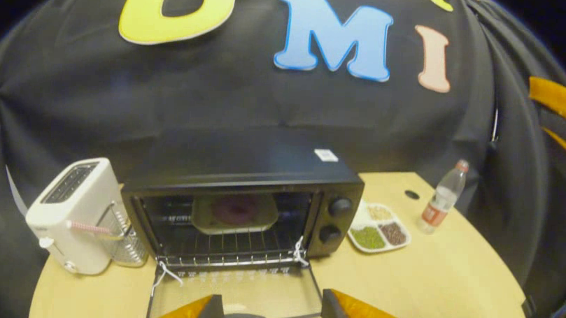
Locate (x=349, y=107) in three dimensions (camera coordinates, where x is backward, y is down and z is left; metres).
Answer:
(-0.634, -0.177, -0.197)

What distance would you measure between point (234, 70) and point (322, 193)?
1.352 ft

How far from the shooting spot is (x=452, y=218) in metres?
0.54

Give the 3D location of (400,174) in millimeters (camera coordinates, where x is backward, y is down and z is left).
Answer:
(-778, 50, -453)

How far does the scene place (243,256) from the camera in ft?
1.11

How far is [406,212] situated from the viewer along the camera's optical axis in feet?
1.79

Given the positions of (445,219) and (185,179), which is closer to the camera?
(185,179)

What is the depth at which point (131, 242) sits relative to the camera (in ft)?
0.98

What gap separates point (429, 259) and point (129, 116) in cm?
84.2

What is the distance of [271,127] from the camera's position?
60.7 centimetres

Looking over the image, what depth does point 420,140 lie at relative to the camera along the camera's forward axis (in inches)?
29.08

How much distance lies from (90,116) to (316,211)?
24.78 inches

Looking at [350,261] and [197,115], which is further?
[197,115]

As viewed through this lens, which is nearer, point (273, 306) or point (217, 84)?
point (273, 306)

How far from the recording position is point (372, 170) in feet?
2.48

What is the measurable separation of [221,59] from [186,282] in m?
0.56

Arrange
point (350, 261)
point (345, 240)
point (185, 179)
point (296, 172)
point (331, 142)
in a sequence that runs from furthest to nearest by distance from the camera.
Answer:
point (331, 142) > point (345, 240) > point (350, 261) > point (296, 172) > point (185, 179)

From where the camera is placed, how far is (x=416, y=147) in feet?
2.47

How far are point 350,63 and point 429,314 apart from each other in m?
0.71

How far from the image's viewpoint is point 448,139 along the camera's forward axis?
0.77 metres

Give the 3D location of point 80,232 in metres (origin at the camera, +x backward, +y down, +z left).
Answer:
(-0.239, 0.121, 0.341)

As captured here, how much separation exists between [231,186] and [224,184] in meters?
0.01

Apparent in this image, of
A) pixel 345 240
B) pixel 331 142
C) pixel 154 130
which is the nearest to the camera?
pixel 345 240
